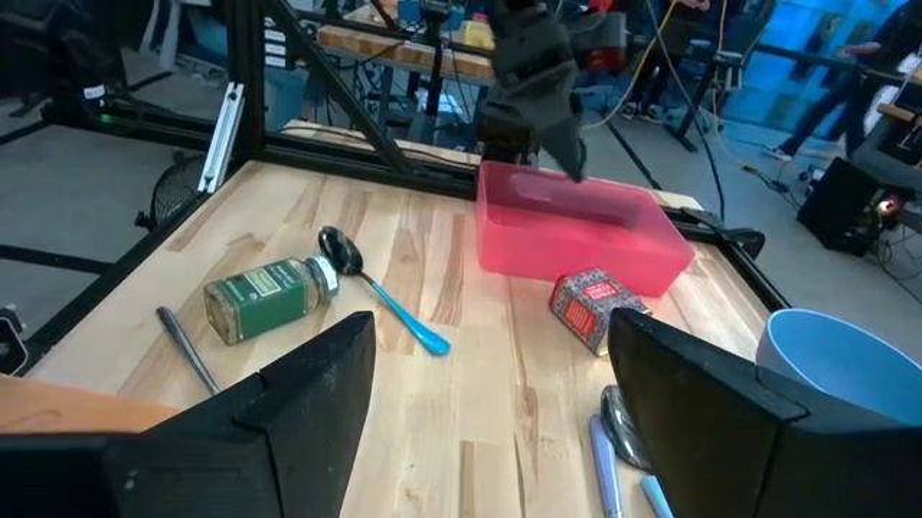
How big is the sideways gap from the hand to the blue-handled spoon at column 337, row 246, and which way?

0.138 m to the left

How far forward, along the gripper's axis, is the blue-handled spoon from the tips of the jaws?

0.367 m

